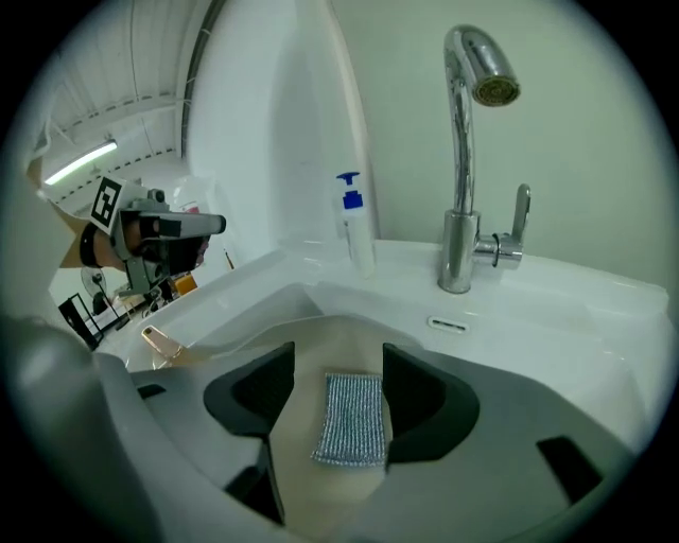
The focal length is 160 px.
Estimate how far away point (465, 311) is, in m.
0.167
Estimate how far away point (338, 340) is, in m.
0.257
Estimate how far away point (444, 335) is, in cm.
18.0
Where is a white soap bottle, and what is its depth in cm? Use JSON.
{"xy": [354, 215], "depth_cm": 22.4}
